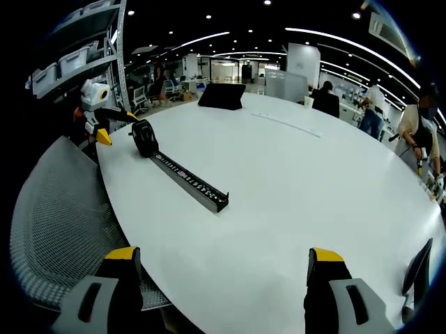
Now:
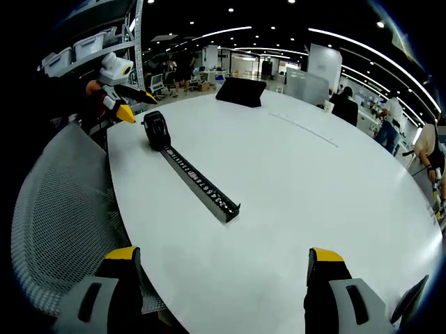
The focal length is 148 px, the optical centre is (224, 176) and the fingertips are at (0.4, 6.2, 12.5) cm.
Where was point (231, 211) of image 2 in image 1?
[221, 201]
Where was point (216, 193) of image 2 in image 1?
[205, 187]
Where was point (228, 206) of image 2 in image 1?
[218, 196]
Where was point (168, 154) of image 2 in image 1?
[158, 158]
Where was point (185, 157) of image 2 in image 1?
[173, 159]
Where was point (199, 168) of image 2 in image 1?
[188, 167]
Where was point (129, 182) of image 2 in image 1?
[122, 188]
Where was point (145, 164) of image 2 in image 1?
[136, 170]
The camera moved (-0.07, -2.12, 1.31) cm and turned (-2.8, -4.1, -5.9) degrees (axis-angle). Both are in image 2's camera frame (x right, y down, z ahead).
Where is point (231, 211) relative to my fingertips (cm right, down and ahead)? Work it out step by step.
Match in image 1: (221, 201)
Lens distortion: small
Without the rotation = (221, 201) rotated by (2.8, 4.1, 5.9) degrees = (229, 194)
Parallax in y = 194 - 211 = -17 px
Pixels from centre = 194 - 176 = 18 px
Depth = (focal length * move down - pixels from centre * move ahead) / parallax = (148 * (-2.12) - 18 * 1.31) / (-17) = (-313.76 - 23.58) / (-17) = -337.34 / (-17) = 19.8 cm
Right of the camera = (x - centre x) * depth / focal length = (231 - 224) * 19.8 / 148 = 0.9 cm
Down from the camera = (y - centre y) * depth / focal length = (211 - 176) * 19.8 / 148 = 4.7 cm
Offset = (right, down, depth) - fingertips = (0.9, 4.7, 19.8) - (0.4, 6.2, 12.5) = (0.5, -1.5, 7.3) cm
Between the fingers? no
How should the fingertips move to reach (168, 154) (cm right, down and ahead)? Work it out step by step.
Match in image 1: (158, 158)
Lens distortion: small
Without the rotation = (158, 158) rotated by (2.8, 4.1, 5.9) degrees = (172, 145)
Parallax in y = 145 - 154 = -9 px, too small to triangulate
Estimated depth ≈ 30.5 cm
Right of the camera ≈ -12.1 cm
Down from the camera ≈ -5.0 cm
Offset = (right, down, depth) - fingertips = (-12.1, -5.0, 30.5) - (0.4, 6.2, 12.5) = (-12.5, -11.2, 18.0) cm
Between the fingers? no
